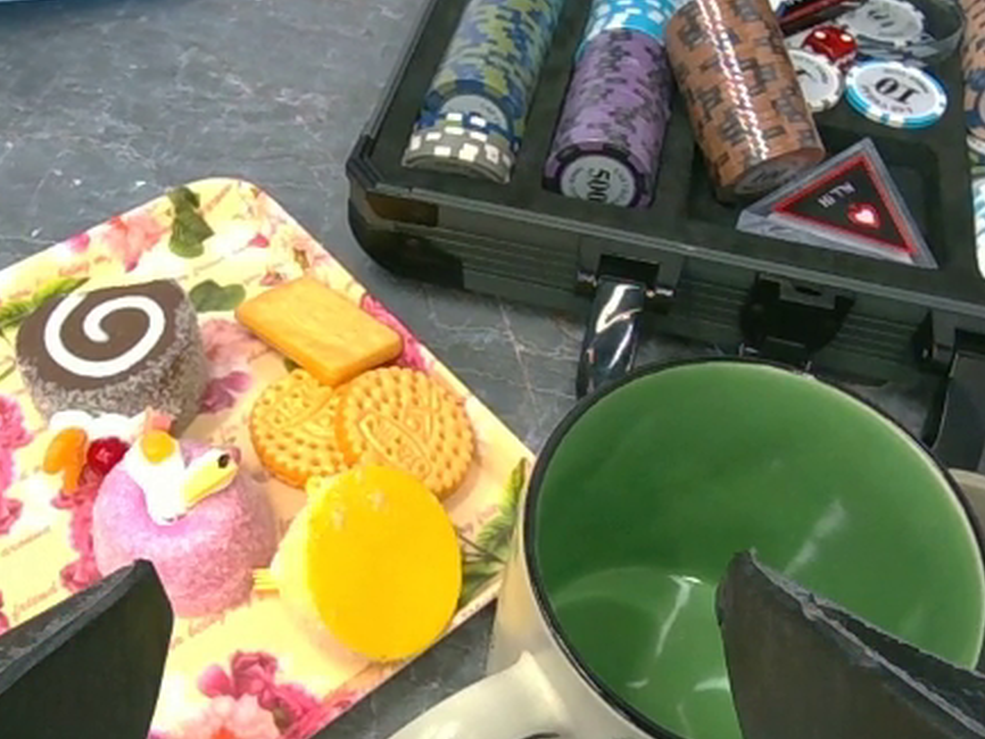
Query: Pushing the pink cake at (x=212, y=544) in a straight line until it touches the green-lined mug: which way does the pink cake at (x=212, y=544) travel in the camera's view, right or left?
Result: Right.
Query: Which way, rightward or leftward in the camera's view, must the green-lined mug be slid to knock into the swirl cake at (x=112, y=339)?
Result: Leftward.
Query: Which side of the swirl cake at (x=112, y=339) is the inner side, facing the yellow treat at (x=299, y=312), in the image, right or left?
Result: Right.
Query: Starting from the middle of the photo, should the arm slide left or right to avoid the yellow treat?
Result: Right.
